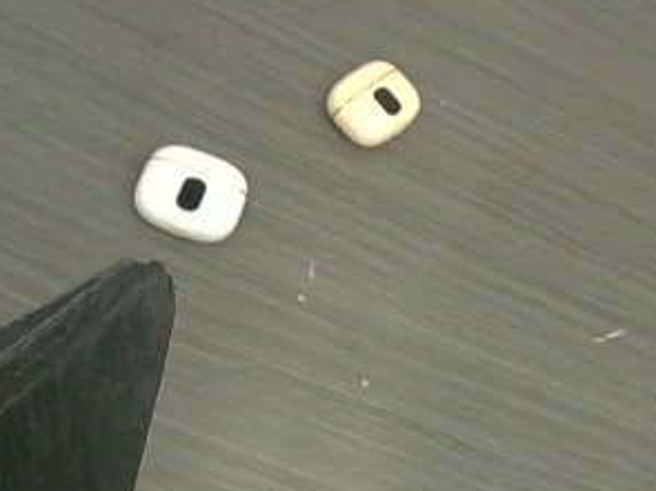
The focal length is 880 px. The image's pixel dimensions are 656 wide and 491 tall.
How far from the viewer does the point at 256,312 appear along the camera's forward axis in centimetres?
45.9

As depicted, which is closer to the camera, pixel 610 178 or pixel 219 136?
pixel 219 136

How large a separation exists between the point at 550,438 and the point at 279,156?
217mm

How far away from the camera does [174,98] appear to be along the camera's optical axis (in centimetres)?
49.0

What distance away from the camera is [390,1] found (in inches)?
22.00

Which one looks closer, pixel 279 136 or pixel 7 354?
pixel 7 354

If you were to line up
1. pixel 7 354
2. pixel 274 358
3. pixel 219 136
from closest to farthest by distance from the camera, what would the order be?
pixel 7 354
pixel 274 358
pixel 219 136

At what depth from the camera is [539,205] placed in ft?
1.751

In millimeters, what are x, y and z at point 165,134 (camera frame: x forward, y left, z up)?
(481, 86, 61)

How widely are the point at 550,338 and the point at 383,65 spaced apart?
18.8cm

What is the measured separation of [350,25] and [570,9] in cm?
17.5

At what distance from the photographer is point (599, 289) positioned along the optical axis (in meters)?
0.523

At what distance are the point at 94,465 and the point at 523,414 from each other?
387mm

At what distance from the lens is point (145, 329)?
0.466 feet

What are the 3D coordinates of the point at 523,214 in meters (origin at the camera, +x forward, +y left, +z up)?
(0.528, -0.121, 0.019)

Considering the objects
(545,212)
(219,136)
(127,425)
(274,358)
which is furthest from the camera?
(545,212)

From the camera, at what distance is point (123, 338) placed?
5.20 inches

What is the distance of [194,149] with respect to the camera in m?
0.482

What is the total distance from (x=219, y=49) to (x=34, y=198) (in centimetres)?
13.5

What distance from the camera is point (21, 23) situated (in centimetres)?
48.1

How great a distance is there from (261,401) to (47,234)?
0.432 ft

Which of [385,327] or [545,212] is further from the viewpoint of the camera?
[545,212]

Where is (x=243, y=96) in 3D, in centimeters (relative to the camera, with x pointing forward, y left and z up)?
(50.2, 4.7, 8.5)
